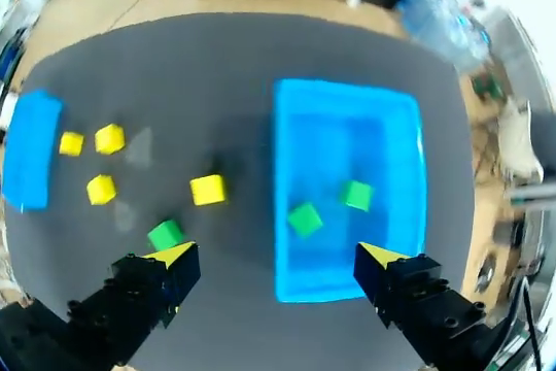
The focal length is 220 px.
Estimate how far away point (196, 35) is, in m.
0.286
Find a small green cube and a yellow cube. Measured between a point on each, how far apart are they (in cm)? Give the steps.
Small green cube: at (304, 217), depth ≈ 23.7 cm
Yellow cube: at (208, 190), depth ≈ 23.4 cm
Gap in the image plane ≈ 11.1 cm
Depth gap = 23.7 − 23.4 = 0.3 cm
Total distance = √(gap in the image plane² + depth gap²) = √(11.1² + 0.3²) = 11.1 cm
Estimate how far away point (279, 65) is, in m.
0.290
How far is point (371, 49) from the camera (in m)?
0.308
